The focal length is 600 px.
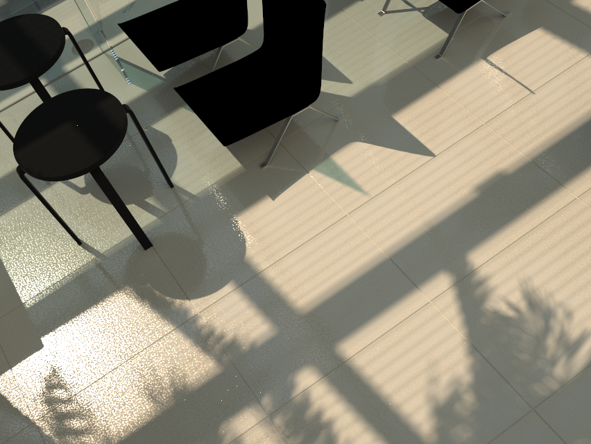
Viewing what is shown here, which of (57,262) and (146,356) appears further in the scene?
(57,262)

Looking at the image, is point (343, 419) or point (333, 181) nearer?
point (343, 419)

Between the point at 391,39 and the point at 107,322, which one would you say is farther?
the point at 391,39

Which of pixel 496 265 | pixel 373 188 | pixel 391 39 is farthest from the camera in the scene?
pixel 391 39

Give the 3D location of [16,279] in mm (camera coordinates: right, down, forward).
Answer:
(-1862, 390, 4100)

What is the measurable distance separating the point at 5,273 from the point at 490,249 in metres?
3.17

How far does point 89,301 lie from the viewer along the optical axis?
3887 millimetres

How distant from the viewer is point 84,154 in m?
3.53

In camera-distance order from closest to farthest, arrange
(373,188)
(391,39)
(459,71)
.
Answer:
(373,188), (459,71), (391,39)

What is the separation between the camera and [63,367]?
3.63 metres

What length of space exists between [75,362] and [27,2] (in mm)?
2748

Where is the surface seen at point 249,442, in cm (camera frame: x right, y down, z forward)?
(-25, 118, 314)

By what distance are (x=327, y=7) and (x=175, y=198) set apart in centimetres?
208

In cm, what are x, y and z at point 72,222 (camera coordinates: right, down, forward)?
(-155, 1, 431)

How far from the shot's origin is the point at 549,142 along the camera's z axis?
3980mm

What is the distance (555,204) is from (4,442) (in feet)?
11.7

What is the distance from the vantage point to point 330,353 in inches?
133

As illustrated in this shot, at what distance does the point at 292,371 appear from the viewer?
3.34 metres

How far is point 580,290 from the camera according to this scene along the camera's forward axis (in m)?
3.32

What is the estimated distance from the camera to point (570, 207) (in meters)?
3.66

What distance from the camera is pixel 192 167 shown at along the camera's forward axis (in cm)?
441

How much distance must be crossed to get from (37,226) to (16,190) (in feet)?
1.41

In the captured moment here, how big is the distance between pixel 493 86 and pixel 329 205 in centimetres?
146
